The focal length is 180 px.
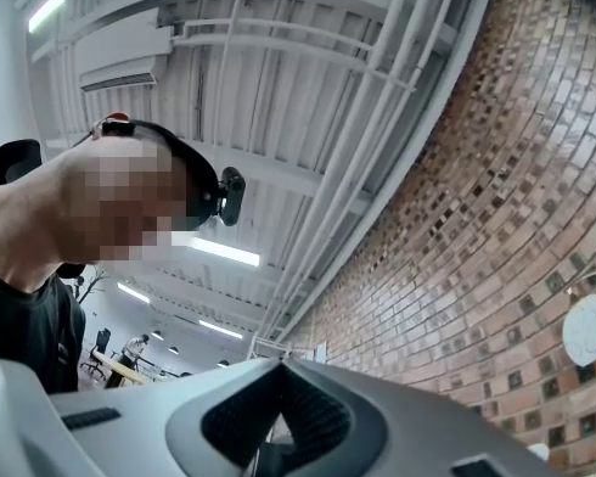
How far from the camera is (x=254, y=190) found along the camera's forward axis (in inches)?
88.08

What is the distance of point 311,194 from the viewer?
6.137 feet

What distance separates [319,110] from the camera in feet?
5.286

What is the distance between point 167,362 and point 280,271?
4381 mm

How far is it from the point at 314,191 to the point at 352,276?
910 mm

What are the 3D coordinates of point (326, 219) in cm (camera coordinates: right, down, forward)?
(28.2, -18.8, 181.6)

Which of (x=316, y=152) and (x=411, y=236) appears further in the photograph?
(x=316, y=152)

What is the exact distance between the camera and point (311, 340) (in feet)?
6.486

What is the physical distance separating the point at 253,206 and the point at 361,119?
5.238 ft

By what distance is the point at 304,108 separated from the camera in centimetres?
161.7

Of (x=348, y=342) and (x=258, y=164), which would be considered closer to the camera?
(x=348, y=342)

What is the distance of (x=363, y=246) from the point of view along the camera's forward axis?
1.647m

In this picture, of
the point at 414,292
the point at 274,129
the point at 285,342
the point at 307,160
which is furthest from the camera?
the point at 285,342

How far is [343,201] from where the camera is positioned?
69.48 inches

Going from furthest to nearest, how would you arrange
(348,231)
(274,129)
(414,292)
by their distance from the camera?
(348,231), (274,129), (414,292)

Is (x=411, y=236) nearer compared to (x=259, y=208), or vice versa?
(x=411, y=236)

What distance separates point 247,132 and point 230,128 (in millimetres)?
197

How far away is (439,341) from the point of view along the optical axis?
565 mm

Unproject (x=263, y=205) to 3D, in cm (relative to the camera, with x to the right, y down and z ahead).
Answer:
(-44.5, -44.0, 235.1)

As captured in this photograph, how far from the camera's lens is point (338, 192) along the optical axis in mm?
1629

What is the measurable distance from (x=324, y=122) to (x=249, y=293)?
3.412m

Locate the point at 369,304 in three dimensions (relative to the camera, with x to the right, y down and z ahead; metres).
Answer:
(0.501, 0.448, 1.183)

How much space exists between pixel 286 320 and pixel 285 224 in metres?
2.450
